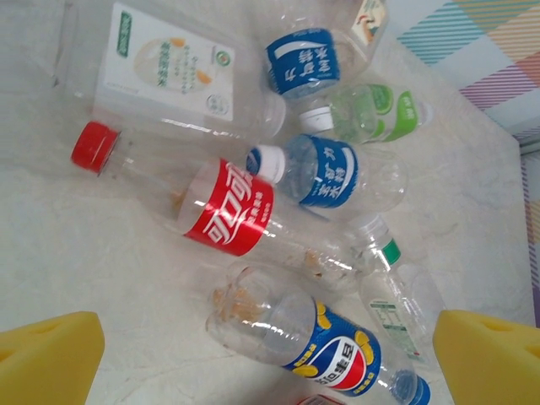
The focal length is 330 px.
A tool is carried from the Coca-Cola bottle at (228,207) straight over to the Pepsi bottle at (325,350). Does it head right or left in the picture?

right

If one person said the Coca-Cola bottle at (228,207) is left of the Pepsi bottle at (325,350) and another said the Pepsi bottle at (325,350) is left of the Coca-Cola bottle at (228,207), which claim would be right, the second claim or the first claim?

the first claim

